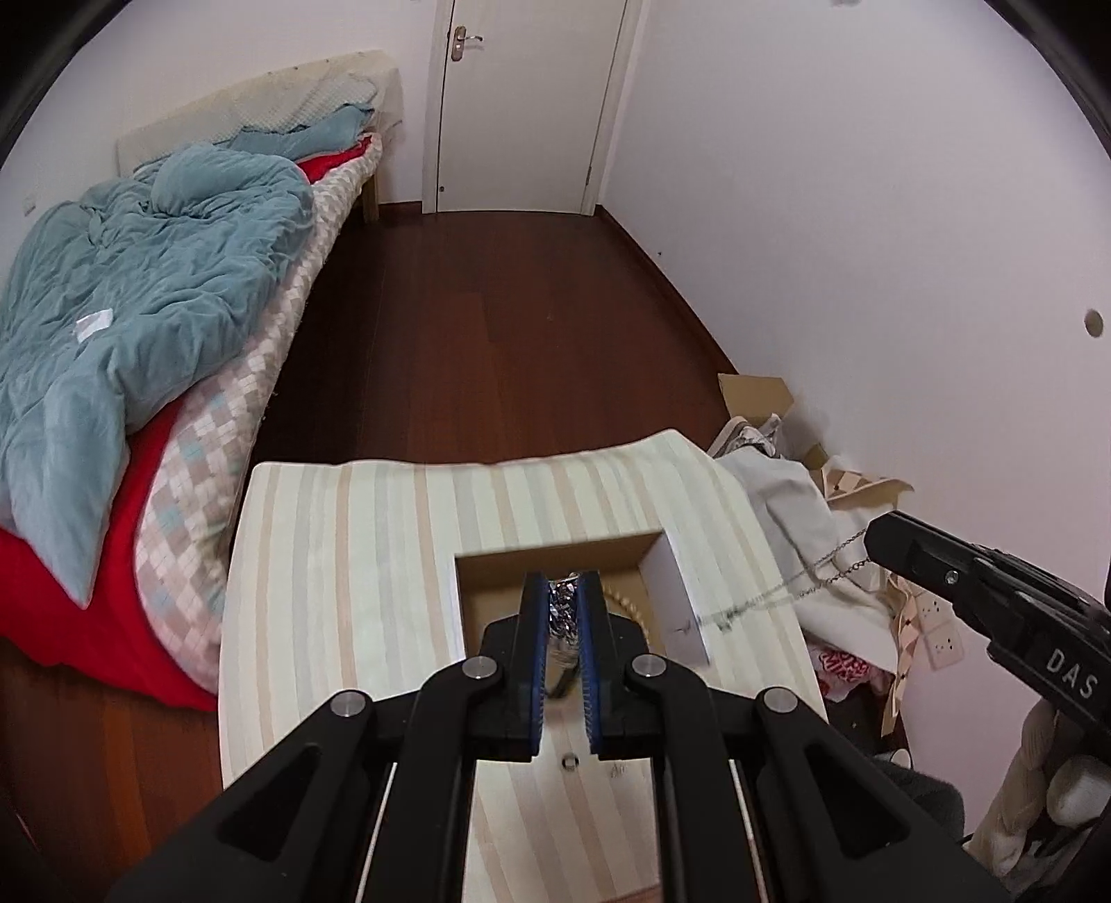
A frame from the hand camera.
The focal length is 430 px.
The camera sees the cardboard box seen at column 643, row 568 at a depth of 15 inches.
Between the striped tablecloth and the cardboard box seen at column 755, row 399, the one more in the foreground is the striped tablecloth.
